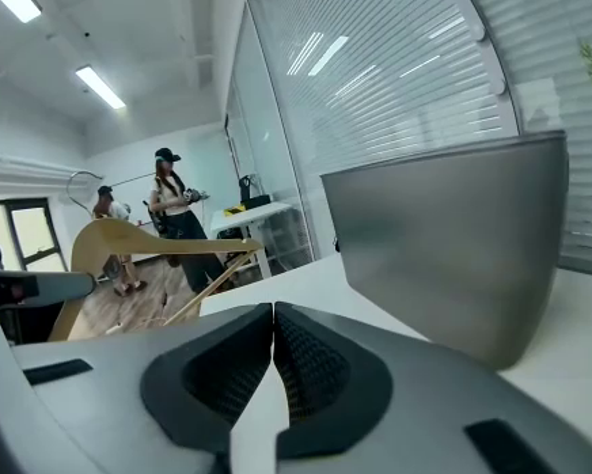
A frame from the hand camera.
Seen from the camera, the point at <272, 25> lies at a depth of 0.79 m.
From the lens, the point at <272, 18> is about 0.75 m away.
The point at <241, 105> lies at roughly 2.01 m from the camera.
The z-distance from the camera to the point at <177, 37> is 1.86 m.
Between the point at <238, 226> and the point at <417, 299>, the lens is nearest to the point at <417, 299>.
The point at <95, 140> lies at roughly 2.78 m from the camera.
The distance of the point at <241, 105> from the point at <272, 18> is about 1.40 m.
